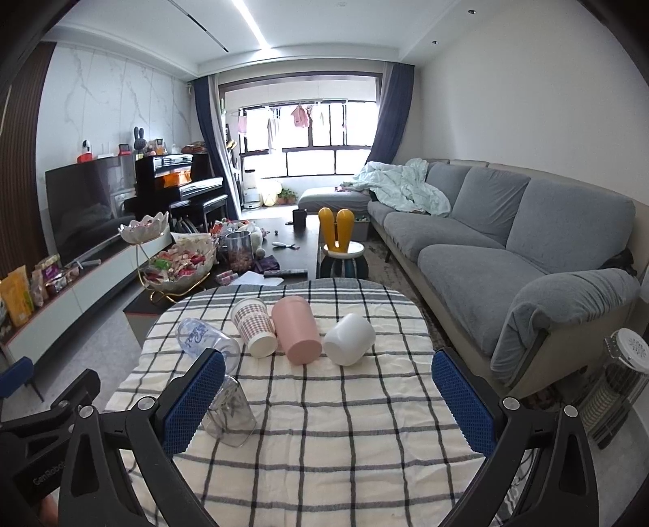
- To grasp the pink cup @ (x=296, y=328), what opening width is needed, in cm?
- 6.6 cm
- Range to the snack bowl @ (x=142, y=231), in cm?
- 61.5 cm
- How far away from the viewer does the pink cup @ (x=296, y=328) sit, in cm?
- 38.7 cm
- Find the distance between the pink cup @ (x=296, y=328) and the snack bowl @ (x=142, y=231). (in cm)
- 61.9 cm
